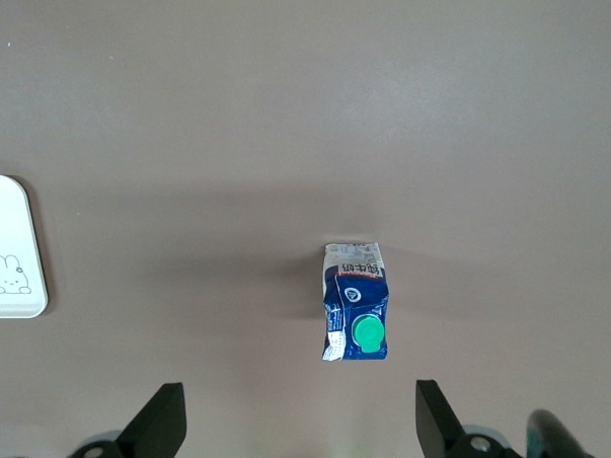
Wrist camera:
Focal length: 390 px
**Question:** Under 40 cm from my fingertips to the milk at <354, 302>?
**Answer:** Yes.

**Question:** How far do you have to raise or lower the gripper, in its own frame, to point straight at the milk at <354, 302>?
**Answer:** Down by 2.4 cm.

